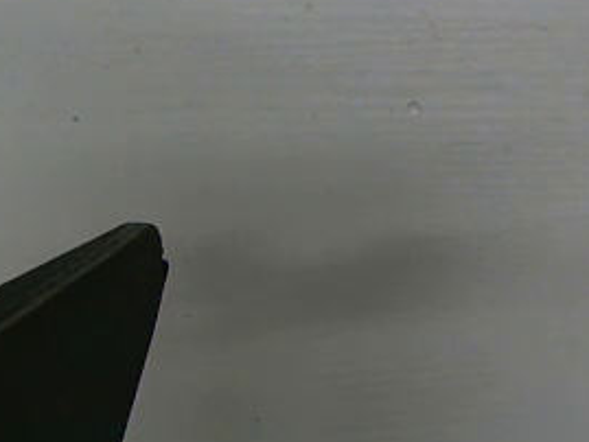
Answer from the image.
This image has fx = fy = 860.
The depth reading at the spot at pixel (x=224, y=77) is 254 mm.
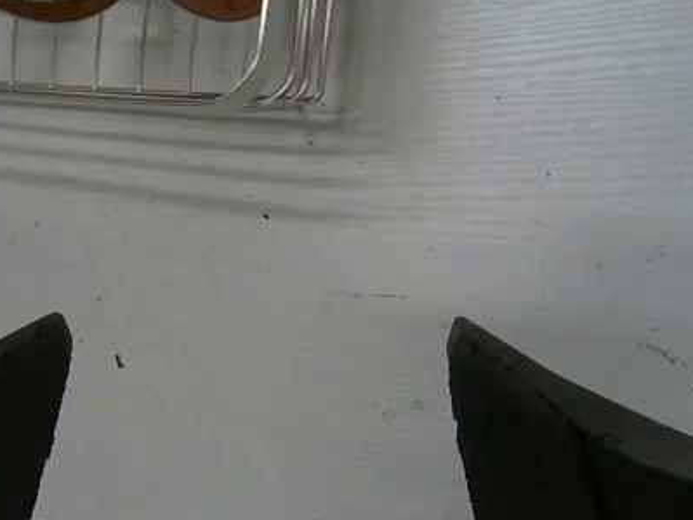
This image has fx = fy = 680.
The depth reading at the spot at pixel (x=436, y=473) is 315 mm.
